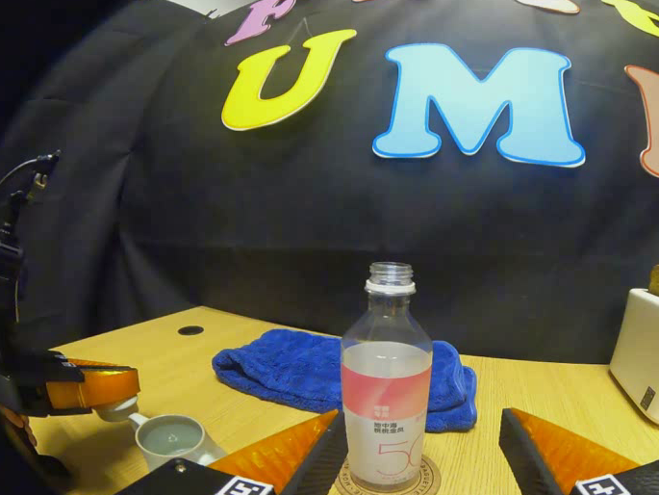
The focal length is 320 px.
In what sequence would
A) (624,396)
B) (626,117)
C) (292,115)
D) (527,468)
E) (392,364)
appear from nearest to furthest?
(527,468), (392,364), (624,396), (626,117), (292,115)

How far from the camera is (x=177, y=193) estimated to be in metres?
0.73

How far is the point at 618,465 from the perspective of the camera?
42 millimetres

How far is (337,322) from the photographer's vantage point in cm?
55.4

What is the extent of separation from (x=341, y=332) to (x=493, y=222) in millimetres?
344

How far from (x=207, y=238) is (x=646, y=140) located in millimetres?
935

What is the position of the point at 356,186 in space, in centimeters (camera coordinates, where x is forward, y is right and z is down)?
(52.5, 4.2, -11.9)

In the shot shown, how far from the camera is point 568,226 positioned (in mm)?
364

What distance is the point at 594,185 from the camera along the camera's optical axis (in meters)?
0.34

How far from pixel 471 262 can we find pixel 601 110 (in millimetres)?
397

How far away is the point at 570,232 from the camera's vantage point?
36.3 centimetres

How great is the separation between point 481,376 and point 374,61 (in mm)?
669

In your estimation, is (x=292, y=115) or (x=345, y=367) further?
(x=292, y=115)

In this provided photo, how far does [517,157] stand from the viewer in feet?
1.32

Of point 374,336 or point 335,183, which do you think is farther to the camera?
point 335,183

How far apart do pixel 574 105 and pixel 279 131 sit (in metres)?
0.56

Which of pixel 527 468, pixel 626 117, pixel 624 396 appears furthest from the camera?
pixel 626 117

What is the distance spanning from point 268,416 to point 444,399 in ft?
0.61

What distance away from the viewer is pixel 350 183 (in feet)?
1.74

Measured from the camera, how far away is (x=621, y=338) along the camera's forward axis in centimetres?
26.8

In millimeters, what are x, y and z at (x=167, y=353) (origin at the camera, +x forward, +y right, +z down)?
(453, -291, 184)

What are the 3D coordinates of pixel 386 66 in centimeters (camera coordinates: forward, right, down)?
(50.9, 7.6, -40.4)

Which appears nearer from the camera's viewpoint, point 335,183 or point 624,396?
point 624,396
